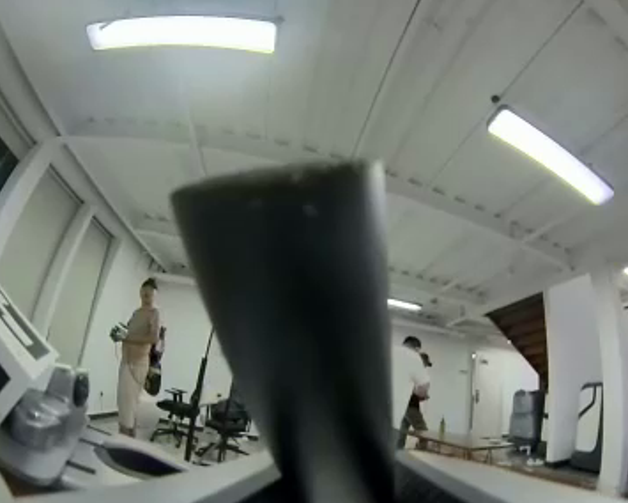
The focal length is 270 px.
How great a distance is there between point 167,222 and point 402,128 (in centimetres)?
339.7

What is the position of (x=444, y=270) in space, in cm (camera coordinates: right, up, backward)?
(190.9, -21.9, -361.3)

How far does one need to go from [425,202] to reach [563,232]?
5.739ft

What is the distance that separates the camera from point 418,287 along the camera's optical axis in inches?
153.92

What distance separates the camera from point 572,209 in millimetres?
1937

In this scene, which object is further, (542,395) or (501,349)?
(501,349)

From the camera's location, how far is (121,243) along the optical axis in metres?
3.759

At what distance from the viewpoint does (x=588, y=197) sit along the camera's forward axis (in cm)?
144.0

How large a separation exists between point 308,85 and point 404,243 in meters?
2.158

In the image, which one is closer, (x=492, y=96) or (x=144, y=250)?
(x=492, y=96)

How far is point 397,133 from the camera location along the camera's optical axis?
2025mm

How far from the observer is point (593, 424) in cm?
159.5

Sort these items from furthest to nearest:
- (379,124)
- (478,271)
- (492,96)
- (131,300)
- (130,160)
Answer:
(131,300)
(478,271)
(130,160)
(379,124)
(492,96)

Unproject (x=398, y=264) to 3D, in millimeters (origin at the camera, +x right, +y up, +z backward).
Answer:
(1239, -170, -3788)

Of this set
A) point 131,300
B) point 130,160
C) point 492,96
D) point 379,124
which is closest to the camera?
point 492,96

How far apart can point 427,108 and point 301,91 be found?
0.899m

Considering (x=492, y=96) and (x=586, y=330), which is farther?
(x=586, y=330)

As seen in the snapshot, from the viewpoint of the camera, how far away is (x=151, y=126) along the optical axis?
230.4 cm

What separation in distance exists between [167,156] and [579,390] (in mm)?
5544

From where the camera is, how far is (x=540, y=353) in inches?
139.41

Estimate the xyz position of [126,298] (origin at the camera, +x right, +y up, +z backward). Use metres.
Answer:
(-3.055, -0.619, -3.925)

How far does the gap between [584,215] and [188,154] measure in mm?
4043

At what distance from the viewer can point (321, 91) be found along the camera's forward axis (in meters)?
1.870
